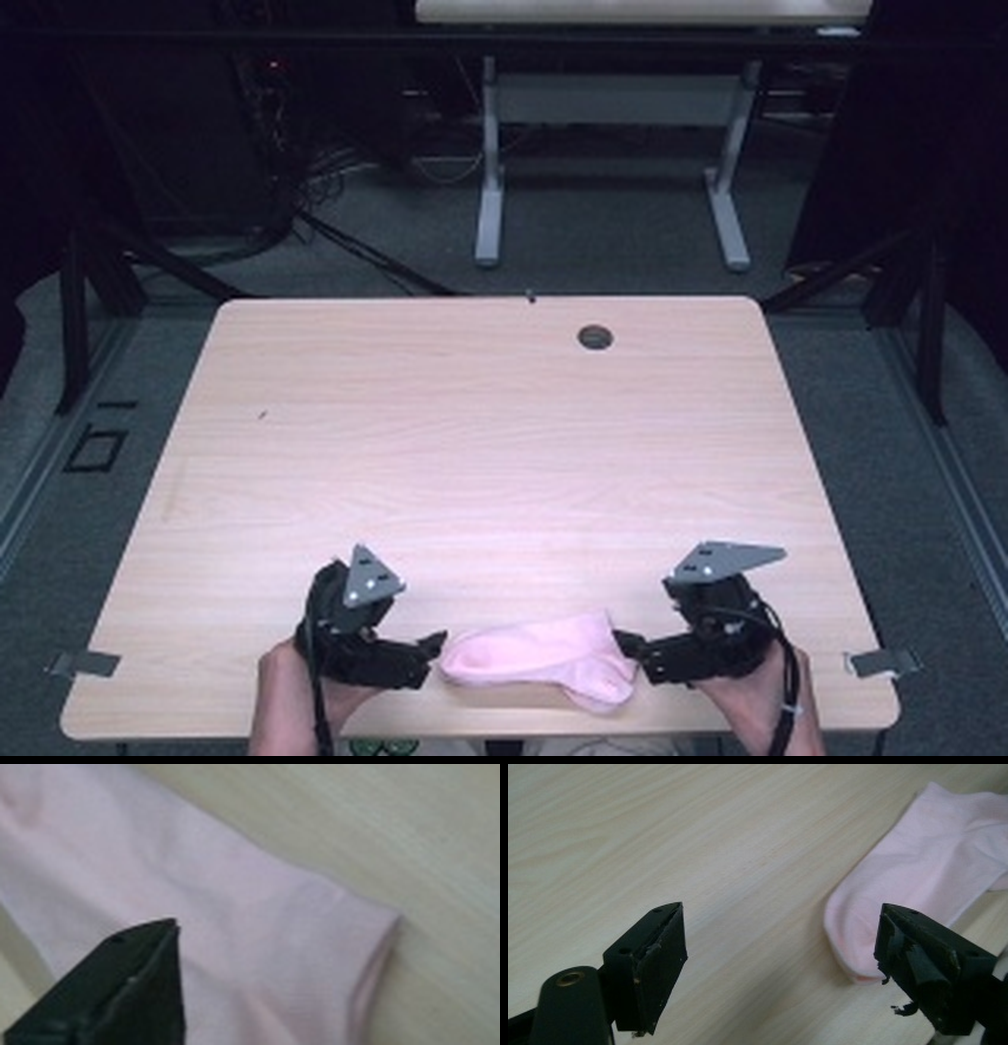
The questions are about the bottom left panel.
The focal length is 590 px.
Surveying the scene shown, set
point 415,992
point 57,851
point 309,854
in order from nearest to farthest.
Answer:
point 415,992
point 309,854
point 57,851

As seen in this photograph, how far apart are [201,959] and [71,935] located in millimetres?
45

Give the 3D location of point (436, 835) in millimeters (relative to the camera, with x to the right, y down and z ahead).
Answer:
(61, -22, 185)

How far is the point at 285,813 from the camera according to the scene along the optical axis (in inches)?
8.03

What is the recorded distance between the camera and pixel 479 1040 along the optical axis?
15.5 cm

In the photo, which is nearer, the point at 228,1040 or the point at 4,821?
the point at 228,1040

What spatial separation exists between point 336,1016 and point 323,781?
0.283ft

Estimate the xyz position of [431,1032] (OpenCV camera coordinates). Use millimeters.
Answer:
(51, 36, 159)

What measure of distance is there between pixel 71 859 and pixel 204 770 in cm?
5.6

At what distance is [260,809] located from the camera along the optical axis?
0.21m

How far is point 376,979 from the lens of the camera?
6.52 inches

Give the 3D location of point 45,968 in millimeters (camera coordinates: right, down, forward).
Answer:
(-65, 21, 202)

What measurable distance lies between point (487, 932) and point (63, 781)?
0.16 meters

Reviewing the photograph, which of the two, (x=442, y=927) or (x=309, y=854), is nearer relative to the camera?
(x=442, y=927)

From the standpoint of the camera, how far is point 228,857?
19.9 cm

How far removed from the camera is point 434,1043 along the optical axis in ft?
0.52

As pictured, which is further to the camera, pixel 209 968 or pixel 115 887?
pixel 115 887

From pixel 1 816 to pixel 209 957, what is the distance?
0.10 meters

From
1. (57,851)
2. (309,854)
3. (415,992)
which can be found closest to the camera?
(415,992)

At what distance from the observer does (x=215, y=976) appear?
179 millimetres

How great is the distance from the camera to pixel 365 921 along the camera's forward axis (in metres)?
0.17

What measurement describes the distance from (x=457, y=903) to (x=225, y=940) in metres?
0.07

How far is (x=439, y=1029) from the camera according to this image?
0.16 m
